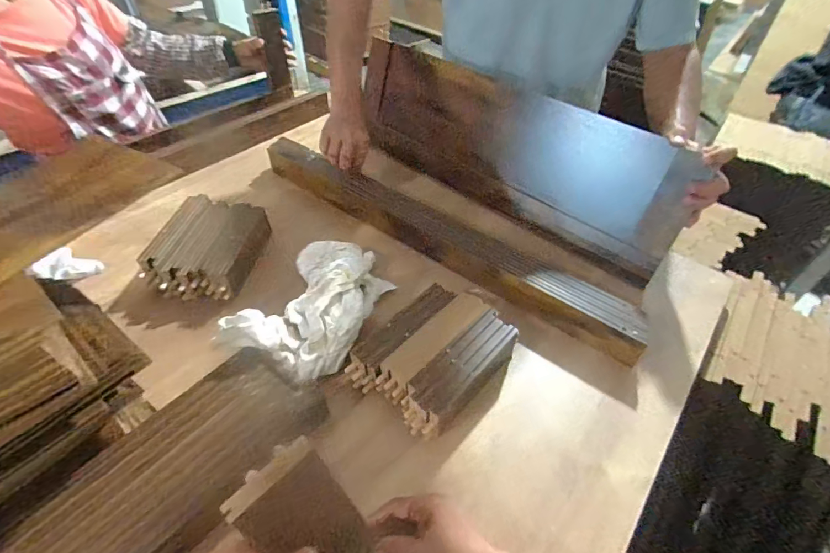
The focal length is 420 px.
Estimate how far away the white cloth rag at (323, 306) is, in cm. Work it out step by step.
Endpoints: (233, 347), (355, 243)
Real size ≈ 24.3 cm
Size in the image = √((355 − 233)² + (347 − 243)²) = 160 px
Distance from the camera = focal length × real size ÷ size in the image = 420 × 24.3 ÷ 160 = 63.8 cm
